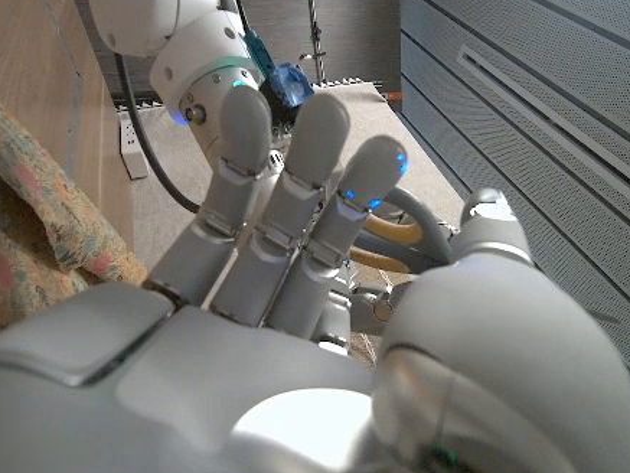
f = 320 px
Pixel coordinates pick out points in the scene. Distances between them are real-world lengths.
est. distance the spot at pixel <438, 196> to the spot at pixel <619, 140> - 83.4 cm
the spot at pixel <438, 196> distance from lens - 87.3 cm
lens-to-spot at pixel <361, 18> distance - 206.2 cm
the spot at pixel <284, 196> distance from lens - 9.5 cm
direct distance the spot at pixel <361, 18>–the spot at pixel <7, 62> - 210.5 cm
